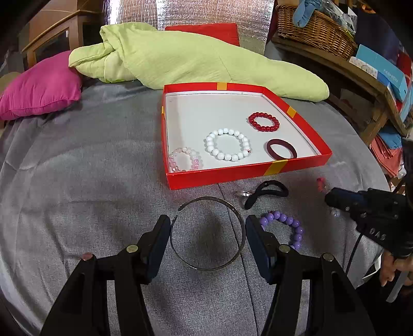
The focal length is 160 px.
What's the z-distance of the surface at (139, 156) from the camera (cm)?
21.3 cm
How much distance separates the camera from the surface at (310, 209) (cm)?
17.5 cm
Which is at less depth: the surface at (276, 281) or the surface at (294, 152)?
the surface at (276, 281)
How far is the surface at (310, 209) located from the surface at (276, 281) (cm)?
15.2 cm
